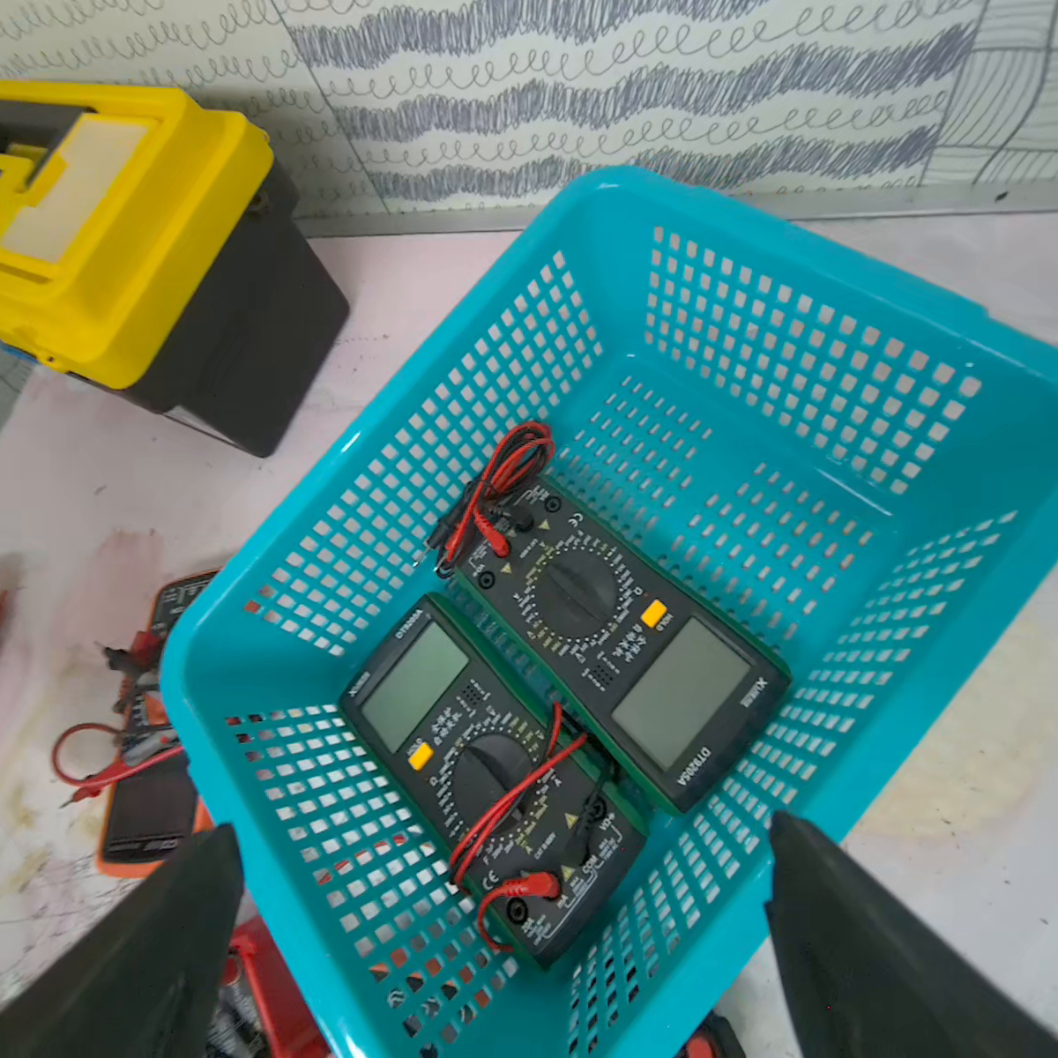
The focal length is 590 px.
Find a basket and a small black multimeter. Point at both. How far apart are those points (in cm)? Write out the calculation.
Basket: at (857, 457), depth ≈ 30.7 cm
Small black multimeter: at (674, 689), depth ≈ 29.1 cm
Gap in the image plane ≈ 14.7 cm
Depth gap = 30.7 - 29.1 = 1.6 cm
Distance = √(gap in the image plane² + depth gap²) = √(14.7² + 1.6²) = 14.8 cm
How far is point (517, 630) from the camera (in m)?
0.322
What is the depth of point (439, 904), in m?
0.283
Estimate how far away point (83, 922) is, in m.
0.379
